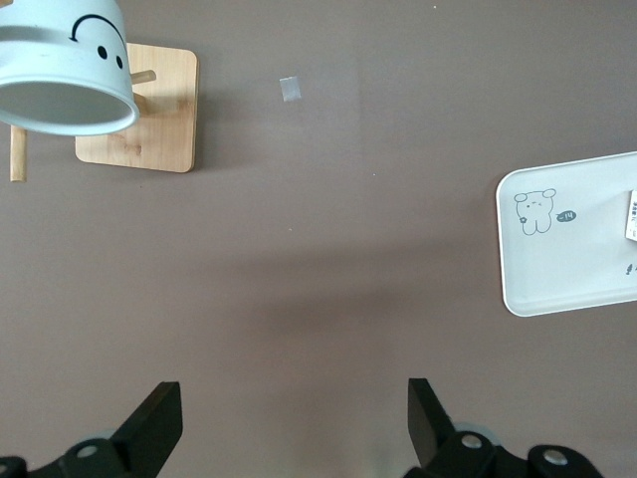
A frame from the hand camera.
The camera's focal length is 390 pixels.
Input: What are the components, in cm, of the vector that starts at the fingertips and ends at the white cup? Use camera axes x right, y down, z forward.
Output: (-15.3, -17.2, 7.9)
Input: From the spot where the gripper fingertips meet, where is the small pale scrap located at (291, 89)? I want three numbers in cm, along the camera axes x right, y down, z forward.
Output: (-3.1, -27.1, 35.6)
